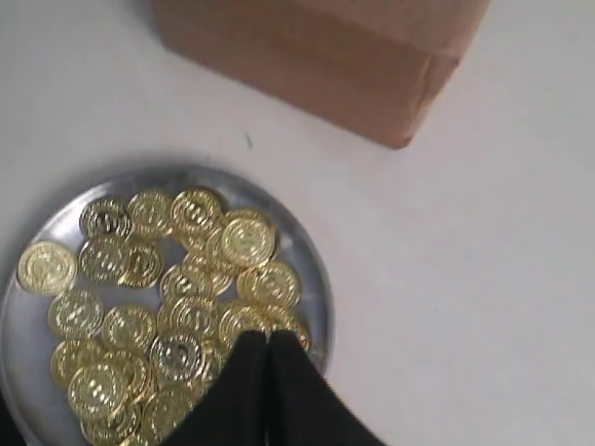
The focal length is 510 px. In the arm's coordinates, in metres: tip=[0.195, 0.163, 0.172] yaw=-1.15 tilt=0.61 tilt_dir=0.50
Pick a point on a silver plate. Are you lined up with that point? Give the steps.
Silver plate: at (25, 343)
Going straight down, the gripper lands at: (278, 362)
Offset right in the picture ~ -0.151 m
Offset up in the picture ~ 0.010 m
Picture right, in the arm's axes = (cos(yaw), sin(yaw)) = (cos(-1.15), sin(-1.15)) = (0.408, -0.913)
Picture up, in the arm's axes = (-sin(yaw), cos(yaw)) = (0.913, 0.408)
Move = offset right * picture right + offset up * picture up = -0.151 * (0.408, -0.913) + 0.010 * (0.913, 0.408) = (-0.052, 0.142) m
Target = tip + move = (0.195, 0.163) + (-0.052, 0.142) = (0.143, 0.305) m
Distance to move = sqrt((-0.052)**2 + 0.142**2) = 0.151 m
Lined up (within 0.02 m)? 0.151 >= 0.02, so no
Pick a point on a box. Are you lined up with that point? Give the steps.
Box: at (363, 64)
Going straight down, the gripper lands at: (278, 362)
Offset right in the picture ~ 0.047 m
Offset up in the picture ~ 0.162 m
Picture right, in the arm's axes = (cos(yaw), sin(yaw)) = (cos(-1.15), sin(-1.15)) = (0.408, -0.913)
Picture up, in the arm's axes = (-sin(yaw), cos(yaw)) = (0.913, 0.408)
Move = offset right * picture right + offset up * picture up = 0.047 * (0.408, -0.913) + 0.162 * (0.913, 0.408) = (0.167, 0.023) m
Target = tip + move = (0.195, 0.163) + (0.167, 0.023) = (0.362, 0.186) m
Distance to move = sqrt(0.167**2 + 0.023**2) = 0.169 m
Lined up (within 0.02 m)? 0.169 >= 0.02, so no
